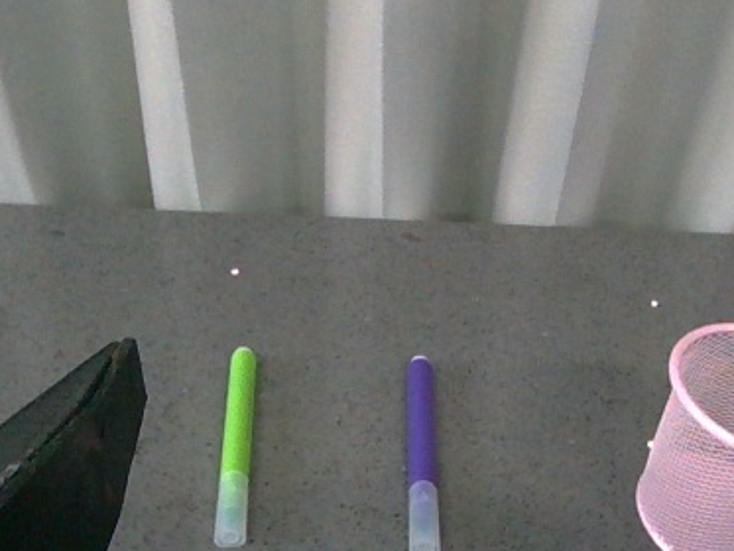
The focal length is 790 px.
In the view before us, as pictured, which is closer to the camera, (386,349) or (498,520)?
(498,520)

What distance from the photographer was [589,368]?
522 mm

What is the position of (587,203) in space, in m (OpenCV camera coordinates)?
(0.187, -0.061, 0.660)

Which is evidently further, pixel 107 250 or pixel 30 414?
pixel 107 250

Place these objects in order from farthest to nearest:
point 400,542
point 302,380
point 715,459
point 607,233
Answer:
point 607,233 > point 302,380 > point 400,542 > point 715,459

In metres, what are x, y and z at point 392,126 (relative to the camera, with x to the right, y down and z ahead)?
(0.020, -0.115, 0.600)

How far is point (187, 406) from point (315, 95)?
0.912 ft

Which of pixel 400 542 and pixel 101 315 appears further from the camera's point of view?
pixel 101 315

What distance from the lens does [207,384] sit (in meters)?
0.497

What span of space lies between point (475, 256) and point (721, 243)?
0.215 m

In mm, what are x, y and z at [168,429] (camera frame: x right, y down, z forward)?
(-115, 89, 466)

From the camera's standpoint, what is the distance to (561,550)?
41.0cm

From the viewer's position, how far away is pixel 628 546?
1.357 ft

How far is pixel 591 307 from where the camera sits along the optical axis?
57.5 cm

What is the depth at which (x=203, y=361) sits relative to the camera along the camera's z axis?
514mm

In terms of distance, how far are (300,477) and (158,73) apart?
317 mm

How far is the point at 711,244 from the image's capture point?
2.130 ft

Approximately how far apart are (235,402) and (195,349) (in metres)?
0.069

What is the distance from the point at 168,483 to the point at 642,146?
1.512 feet

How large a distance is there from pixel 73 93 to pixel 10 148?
0.218 ft

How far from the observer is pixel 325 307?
56.3cm

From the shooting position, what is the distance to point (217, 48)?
57.9cm

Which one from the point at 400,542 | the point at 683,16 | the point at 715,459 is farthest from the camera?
the point at 683,16
